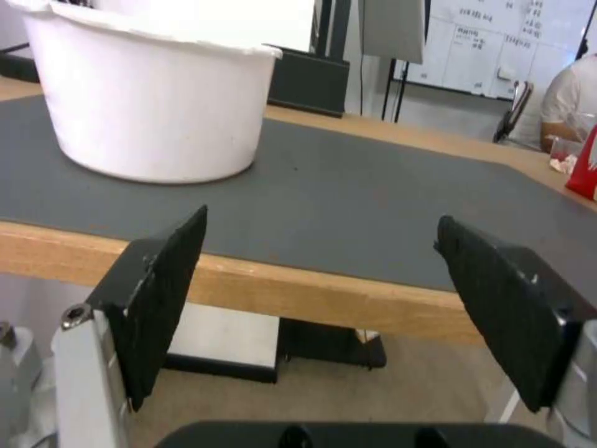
Give me the range from the camera to the surface at 224,167.
Options: 282 mm | 403 mm
Answer: 282 mm
What's nearer the camera in this picture, the surface at 592,420 or the surface at 482,122?
Options: the surface at 482,122 | the surface at 592,420
Answer: the surface at 592,420
quick q: the surface at 532,133 farther from cam than the surface at 111,210?
Options: No | Yes
Answer: Yes
Quick one: depth of the surface at 585,43?
Options: 10168 mm | 2641 mm | 5182 mm | 19953 mm
Answer: 2641 mm
